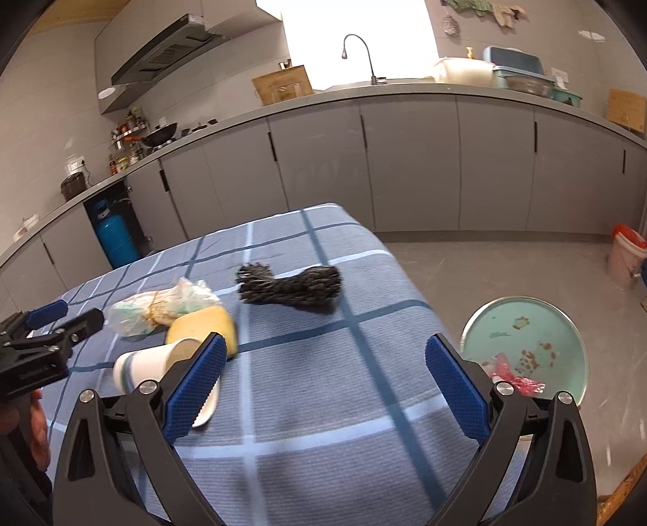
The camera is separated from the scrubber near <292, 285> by 10 in.
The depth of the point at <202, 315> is 9 in.
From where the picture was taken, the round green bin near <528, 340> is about 12 in away.
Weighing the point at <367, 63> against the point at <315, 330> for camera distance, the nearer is the point at <315, 330>.
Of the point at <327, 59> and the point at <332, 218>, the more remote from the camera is the point at <327, 59>.
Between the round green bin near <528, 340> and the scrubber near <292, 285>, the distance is 16 in.
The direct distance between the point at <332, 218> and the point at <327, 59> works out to 57 in.
